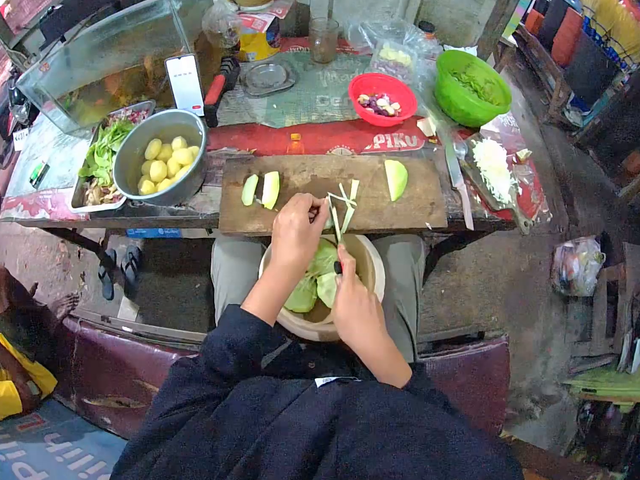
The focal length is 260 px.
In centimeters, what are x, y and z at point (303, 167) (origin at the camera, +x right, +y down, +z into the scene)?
(-3.0, -13.2, 46.5)

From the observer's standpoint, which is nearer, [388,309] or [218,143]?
[388,309]

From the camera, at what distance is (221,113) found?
525 millimetres

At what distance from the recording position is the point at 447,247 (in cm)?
100.5

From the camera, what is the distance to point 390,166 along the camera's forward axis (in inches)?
18.32

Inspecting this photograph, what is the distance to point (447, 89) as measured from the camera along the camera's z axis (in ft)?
1.58

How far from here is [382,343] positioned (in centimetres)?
34.7

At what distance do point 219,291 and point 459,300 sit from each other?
107.8 centimetres

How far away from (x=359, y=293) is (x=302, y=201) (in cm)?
16.0

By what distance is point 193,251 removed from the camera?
43.60 inches

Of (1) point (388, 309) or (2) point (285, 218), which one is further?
(1) point (388, 309)

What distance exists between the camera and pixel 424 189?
1.549 feet

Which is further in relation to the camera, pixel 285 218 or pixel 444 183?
pixel 444 183

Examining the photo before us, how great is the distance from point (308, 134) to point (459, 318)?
1056mm

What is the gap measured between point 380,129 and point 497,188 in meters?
0.31

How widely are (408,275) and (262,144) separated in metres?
0.39

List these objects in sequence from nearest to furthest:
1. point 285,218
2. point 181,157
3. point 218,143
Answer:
point 285,218 < point 181,157 < point 218,143

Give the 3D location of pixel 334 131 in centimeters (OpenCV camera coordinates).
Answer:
(3.4, -23.5, 53.7)

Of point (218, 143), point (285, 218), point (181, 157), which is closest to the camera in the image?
point (285, 218)

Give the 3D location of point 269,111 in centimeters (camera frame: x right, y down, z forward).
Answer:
(-11.2, -29.0, 53.2)

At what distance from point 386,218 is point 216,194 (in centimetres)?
32.7

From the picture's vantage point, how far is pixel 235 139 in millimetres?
515

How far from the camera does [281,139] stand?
52.0 cm
